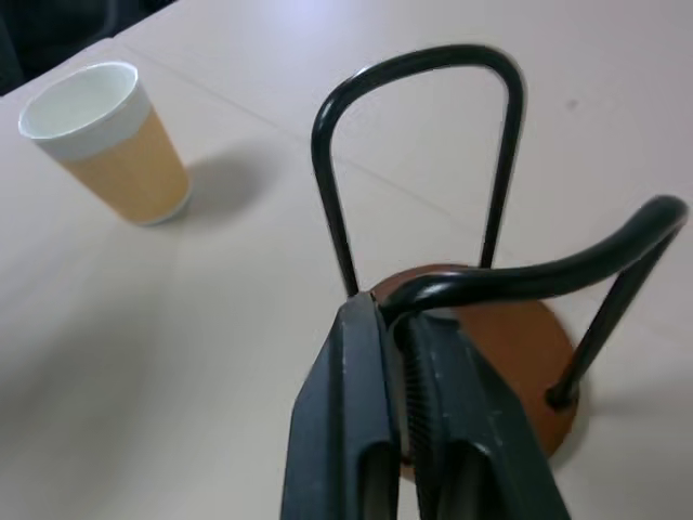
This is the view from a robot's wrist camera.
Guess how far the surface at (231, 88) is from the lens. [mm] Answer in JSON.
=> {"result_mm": 385}
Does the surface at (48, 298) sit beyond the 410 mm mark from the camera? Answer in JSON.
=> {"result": false}
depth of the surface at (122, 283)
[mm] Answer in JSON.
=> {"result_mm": 274}
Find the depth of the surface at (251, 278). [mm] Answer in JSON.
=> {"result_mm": 254}
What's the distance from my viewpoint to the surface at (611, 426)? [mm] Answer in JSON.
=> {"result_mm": 169}
